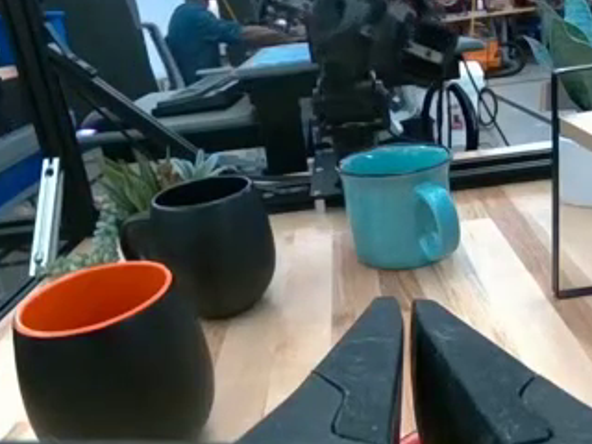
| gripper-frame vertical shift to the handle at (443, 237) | down 15 cm |
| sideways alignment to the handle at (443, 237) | right 7 cm |
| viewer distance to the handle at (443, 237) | 54 cm |
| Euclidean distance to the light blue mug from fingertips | 43 cm |
